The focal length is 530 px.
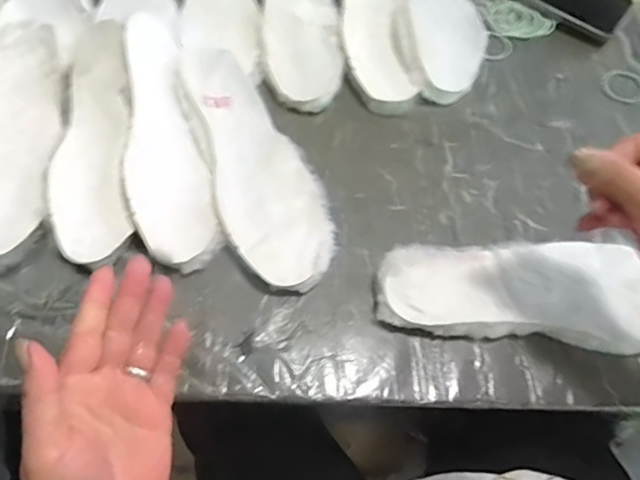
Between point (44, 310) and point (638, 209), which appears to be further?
point (44, 310)

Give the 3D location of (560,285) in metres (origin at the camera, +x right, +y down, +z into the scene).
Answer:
(0.203, 0.040, 0.491)

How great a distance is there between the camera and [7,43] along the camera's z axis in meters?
0.525

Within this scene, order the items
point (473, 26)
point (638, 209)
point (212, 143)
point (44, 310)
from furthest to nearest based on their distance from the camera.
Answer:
point (473, 26) > point (212, 143) > point (44, 310) > point (638, 209)

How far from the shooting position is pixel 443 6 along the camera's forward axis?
2.041ft

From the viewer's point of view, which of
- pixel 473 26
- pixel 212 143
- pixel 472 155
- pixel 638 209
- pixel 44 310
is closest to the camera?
pixel 638 209

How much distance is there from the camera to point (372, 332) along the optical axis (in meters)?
0.464

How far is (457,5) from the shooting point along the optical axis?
634mm

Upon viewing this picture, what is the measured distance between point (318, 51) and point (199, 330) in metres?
0.328

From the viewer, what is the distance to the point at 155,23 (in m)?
0.551

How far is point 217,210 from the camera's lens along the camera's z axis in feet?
1.559

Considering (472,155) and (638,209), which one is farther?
(472,155)

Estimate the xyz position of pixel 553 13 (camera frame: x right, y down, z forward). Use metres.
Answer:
(0.255, -0.252, 0.642)

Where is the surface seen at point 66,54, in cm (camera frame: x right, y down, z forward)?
(-26.7, -19.6, 53.5)

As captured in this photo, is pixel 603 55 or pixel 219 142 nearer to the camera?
pixel 219 142

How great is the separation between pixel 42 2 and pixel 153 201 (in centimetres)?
30.1

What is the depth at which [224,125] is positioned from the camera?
0.517 meters

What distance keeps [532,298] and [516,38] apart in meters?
0.323

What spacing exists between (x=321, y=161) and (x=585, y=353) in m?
0.285

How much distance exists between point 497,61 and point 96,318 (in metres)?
0.516

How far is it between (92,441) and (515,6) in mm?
637

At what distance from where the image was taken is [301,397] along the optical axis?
17.00 inches

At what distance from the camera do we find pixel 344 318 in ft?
1.540
